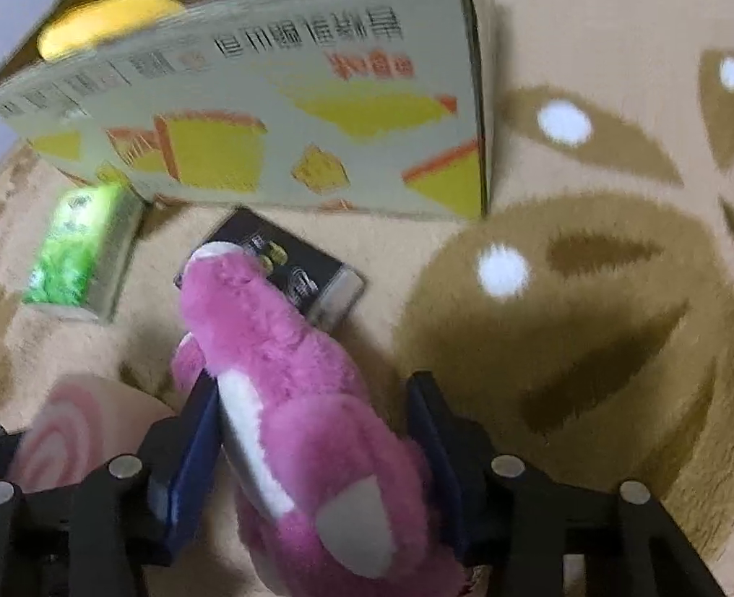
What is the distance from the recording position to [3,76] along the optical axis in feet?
0.53

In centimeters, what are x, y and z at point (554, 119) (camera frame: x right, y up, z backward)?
(9.3, 8.4, -19.1)

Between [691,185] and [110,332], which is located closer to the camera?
[691,185]

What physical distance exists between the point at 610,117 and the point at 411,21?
5.54 inches

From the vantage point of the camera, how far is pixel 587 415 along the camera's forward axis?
13.6 centimetres

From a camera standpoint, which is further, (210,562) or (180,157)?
(180,157)

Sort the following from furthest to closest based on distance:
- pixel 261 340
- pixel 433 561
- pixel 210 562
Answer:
pixel 210 562, pixel 261 340, pixel 433 561

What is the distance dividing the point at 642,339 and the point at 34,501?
0.18 m

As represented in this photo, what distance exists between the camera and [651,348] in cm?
13.9

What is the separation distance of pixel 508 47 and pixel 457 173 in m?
0.13

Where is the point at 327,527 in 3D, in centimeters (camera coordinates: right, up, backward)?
(-0.6, -4.4, -7.8)

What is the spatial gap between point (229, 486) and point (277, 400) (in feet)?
0.27

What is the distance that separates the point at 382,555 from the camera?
0.242 ft

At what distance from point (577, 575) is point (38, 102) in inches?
11.29

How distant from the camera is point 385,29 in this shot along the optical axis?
0.334 feet

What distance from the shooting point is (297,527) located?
0.08m

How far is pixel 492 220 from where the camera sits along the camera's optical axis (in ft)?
0.58

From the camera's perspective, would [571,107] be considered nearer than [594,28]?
Yes

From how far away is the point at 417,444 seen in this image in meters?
0.10

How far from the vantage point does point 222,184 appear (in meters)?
0.20

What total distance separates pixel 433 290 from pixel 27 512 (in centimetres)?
14.9

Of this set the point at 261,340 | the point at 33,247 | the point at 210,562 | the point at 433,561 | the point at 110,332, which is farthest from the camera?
the point at 33,247

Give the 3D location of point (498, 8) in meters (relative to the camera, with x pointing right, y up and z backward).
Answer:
(0.096, 0.192, -0.247)
